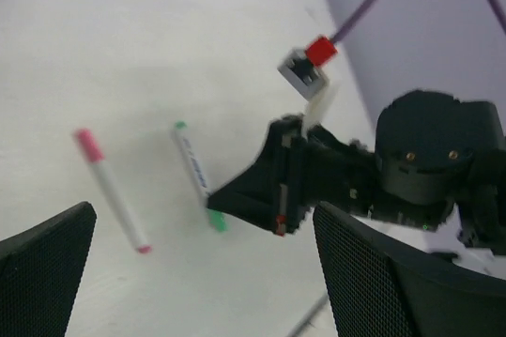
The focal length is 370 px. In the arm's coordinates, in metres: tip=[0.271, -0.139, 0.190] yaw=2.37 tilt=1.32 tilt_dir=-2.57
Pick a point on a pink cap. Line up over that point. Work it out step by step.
Pink cap: at (84, 137)
Where the gripper would land: (43, 265)
Gap right in the picture ≈ 0.013 m
Gap up in the picture ≈ 0.107 m
Picture right, in the arm's axes = (cos(yaw), sin(yaw)) = (cos(2.37), sin(2.37)) = (-0.717, 0.697)
Picture up, in the arm's axes = (-sin(yaw), cos(yaw)) = (-0.697, -0.717)
Move = gap right * picture right + gap up * picture up = 0.013 * (-0.717, 0.697) + 0.107 * (-0.697, -0.717) = (-0.084, -0.068) m
Goal = tip + move = (0.271, -0.139) + (-0.084, -0.068) = (0.187, -0.207) m
Distance to move = sqrt((-0.084)^2 + (-0.068)^2) = 0.108 m
Lined up to begin with (within 0.02 m)? 0.108 >= 0.02, so no
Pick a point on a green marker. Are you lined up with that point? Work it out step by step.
Green marker: at (216, 218)
Where the gripper would land: (43, 265)
Gap right in the picture ≈ 0.167 m
Gap up in the picture ≈ 0.063 m
Picture right, in the arm's axes = (cos(yaw), sin(yaw)) = (cos(2.37), sin(2.37)) = (-0.717, 0.697)
Picture up, in the arm's axes = (-sin(yaw), cos(yaw)) = (-0.697, -0.717)
Move = gap right * picture right + gap up * picture up = 0.167 * (-0.717, 0.697) + 0.063 * (-0.697, -0.717) = (-0.164, 0.071) m
Goal = tip + move = (0.271, -0.139) + (-0.164, 0.071) = (0.107, -0.068) m
Distance to move = sqrt((-0.164)^2 + 0.071^2) = 0.179 m
Lined up (within 0.02 m)? 0.179 >= 0.02, so no
